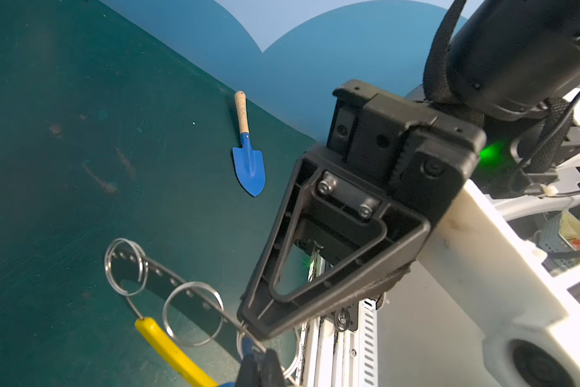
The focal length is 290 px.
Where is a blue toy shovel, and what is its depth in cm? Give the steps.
Location: (248, 166)
Opposite edges: (236, 91), (254, 196)
Size in the image = √((254 − 236)² + (196 − 91)²) = 107 px
True size ≈ 21.1 cm
Distance from the camera = focal length × true size / size in the image = 290 × 21.1 / 107 = 57.2 cm
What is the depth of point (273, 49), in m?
0.589
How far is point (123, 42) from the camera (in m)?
0.539
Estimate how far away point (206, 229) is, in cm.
44.1
